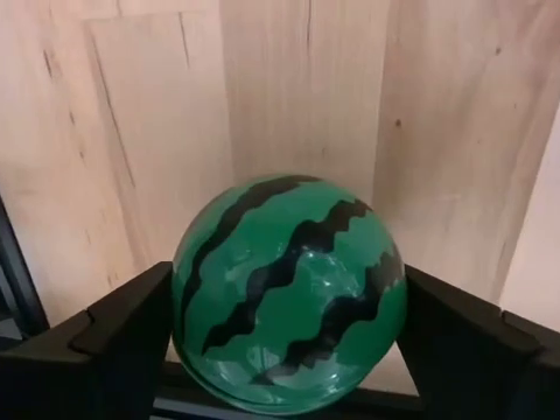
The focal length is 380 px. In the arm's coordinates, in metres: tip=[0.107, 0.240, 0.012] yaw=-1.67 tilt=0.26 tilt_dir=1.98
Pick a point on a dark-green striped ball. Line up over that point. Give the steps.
Dark-green striped ball: pixel (287, 293)
Going straight down, the gripper lands at: (288, 277)
Error right in the picture ≈ 0.003 m
Error up in the picture ≈ 0.016 m, ignoring height (the point only appears below the landing spot because of the viewpoint)
Picture right, in the arm's axes = (cos(yaw), sin(yaw)) = (cos(-1.67), sin(-1.67)) = (-0.099, -0.995)
Picture up, in the arm's axes = (-sin(yaw), cos(yaw)) = (0.995, -0.099)
Move = error right × picture right + error up × picture up = 0.003 × (-0.099, -0.995) + 0.016 × (0.995, -0.099) = (0.016, -0.005) m
Goal = tip + move = (0.107, 0.240) + (0.016, -0.005) = (0.123, 0.235) m
Length of the move = √(0.016² + (-0.005)²) = 0.017 m
Lined up before moving (within 0.02 m)? 0.017 < 0.02, so yes
